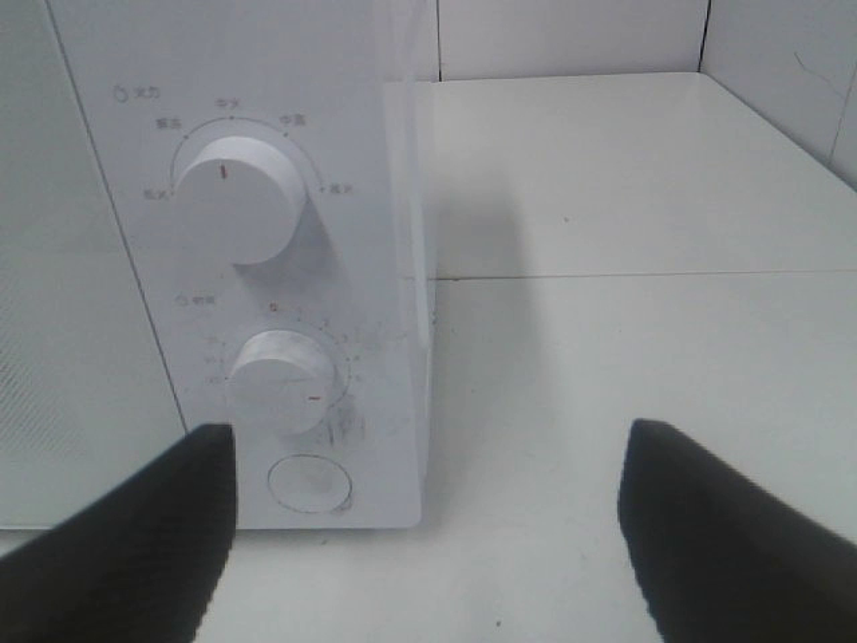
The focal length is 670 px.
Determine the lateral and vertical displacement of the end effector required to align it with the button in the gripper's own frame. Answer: Left 1.9 in, down 4.2 in
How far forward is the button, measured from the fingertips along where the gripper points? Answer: 5.5 in
